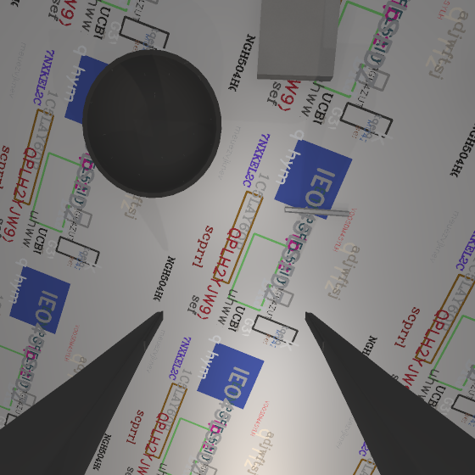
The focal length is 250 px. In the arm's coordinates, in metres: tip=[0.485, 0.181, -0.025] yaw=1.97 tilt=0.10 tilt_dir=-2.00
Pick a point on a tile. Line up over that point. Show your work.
Tile: pixel (298, 40)
Going straight down, the gripper lands at: (238, 292)
Offset right in the picture ≈ 0.036 m
Offset up in the picture ≈ 0.168 m
Picture right, in the arm's axes = (cos(yaw), sin(yaw)) = (cos(1.97), sin(1.97)) = (-0.389, 0.921)
Picture up, in the arm's axes = (-sin(yaw), cos(yaw)) = (-0.921, -0.389)
Move = offset right × picture right + offset up × picture up = 0.036 × (-0.389, 0.921) + 0.168 × (-0.921, -0.389) = (-0.169, -0.032) m
New position = tip + move = (0.485, 0.181) + (-0.169, -0.032) = (0.316, 0.149) m
Length of the move = √((-0.169)² + (-0.032)²) = 0.172 m
Lined up before the move (within 0.02 m)? 0.172 ≥ 0.02, so no
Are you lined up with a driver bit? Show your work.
Driver bit: pixel (316, 211)
Going straight down, the gripper lands at: (238, 292)
Offset right in the picture ≈ 0.054 m
Offset up in the picture ≈ 0.061 m
Picture right, in the arm's axes = (cos(yaw), sin(yaw)) = (cos(1.97), sin(1.97)) = (-0.389, 0.921)
Picture up, in the arm's axes = (-sin(yaw), cos(yaw)) = (-0.921, -0.389)
Move = offset right × picture right + offset up × picture up = 0.054 × (-0.389, 0.921) + 0.061 × (-0.921, -0.389) = (-0.077, 0.026) m
New position = tip + move = (0.485, 0.181) + (-0.077, 0.026) = (0.408, 0.207) m
Length of the move = √((-0.077)² + 0.026²) = 0.081 m
Lined up (within 0.02 m)? 0.081 ≥ 0.02, so no
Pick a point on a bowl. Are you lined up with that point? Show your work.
Bowl: pixel (152, 123)
Going straight down, the gripper lands at: (238, 292)
Offset right in the picture ≈ -0.060 m
Offset up in the picture ≈ 0.120 m
Picture right, in the arm's axes = (cos(yaw), sin(yaw)) = (cos(1.97), sin(1.97)) = (-0.389, 0.921)
Picture up, in the arm's axes = (-sin(yaw), cos(yaw)) = (-0.921, -0.389)
Move = offset right × picture right + offset up × picture up = -0.060 × (-0.389, 0.921) + 0.120 × (-0.921, -0.389) = (-0.087, -0.102) m
New position = tip + move = (0.485, 0.181) + (-0.087, -0.102) = (0.398, 0.079) m
Length of the move = √((-0.087)² + (-0.102)²) = 0.134 m
Lined up (within 0.02 m)? 0.134 ≥ 0.02, so no
